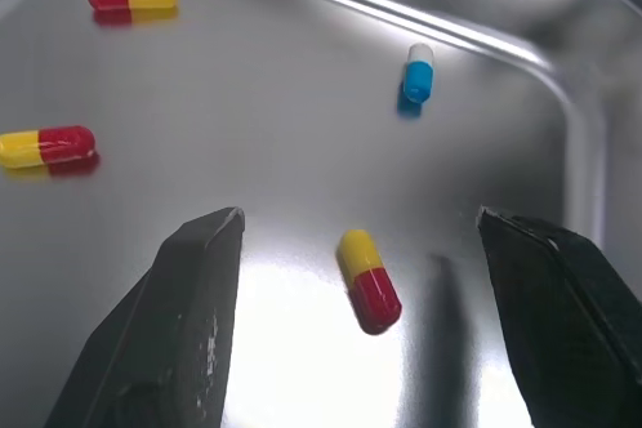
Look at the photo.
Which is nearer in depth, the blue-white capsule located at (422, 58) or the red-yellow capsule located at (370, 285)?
the red-yellow capsule
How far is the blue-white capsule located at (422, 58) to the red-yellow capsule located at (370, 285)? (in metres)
about 0.069 meters
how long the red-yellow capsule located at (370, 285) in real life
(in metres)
about 0.021 meters
